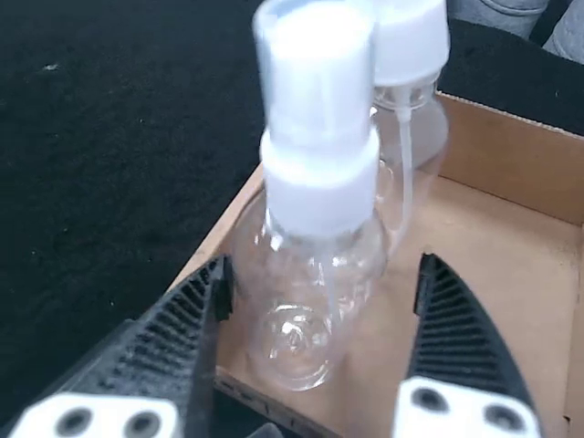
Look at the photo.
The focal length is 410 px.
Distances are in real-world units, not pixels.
Going straight from the point at (518,323) to the point at (542,22) covers 43.4 centimeters.
The camera sees the point at (479,333) at a depth of 9.5 centimeters.
In this image, the depth of the point at (58,85) is roughly 28.4 centimeters.
Seen from the camera, the point at (542,22) lies at a depth of 47.6 centimeters.
The distance between the lens and the point at (103,100) is 27.5 centimeters.
Comparing how far the point at (34,26) and the point at (27,289) are from the camera, the nearer is the point at (27,289).
Along the camera's viewing axis, the point at (518,323) is 19.4 centimeters out.
